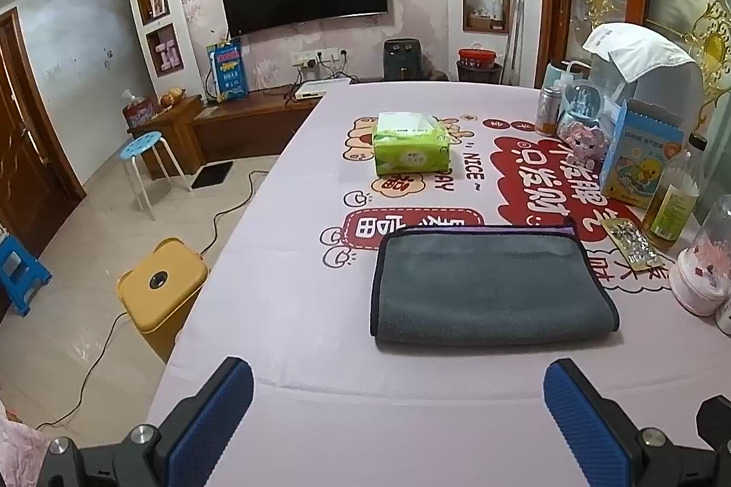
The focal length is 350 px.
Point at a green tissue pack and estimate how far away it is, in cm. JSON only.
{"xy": [410, 150], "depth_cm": 58.0}
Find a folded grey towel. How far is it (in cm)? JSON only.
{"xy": [490, 287], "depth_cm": 41.7}
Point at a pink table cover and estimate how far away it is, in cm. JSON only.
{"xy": [397, 445], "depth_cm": 30.8}
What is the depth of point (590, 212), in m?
0.527
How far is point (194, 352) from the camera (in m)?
0.385
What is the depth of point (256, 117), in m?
1.969
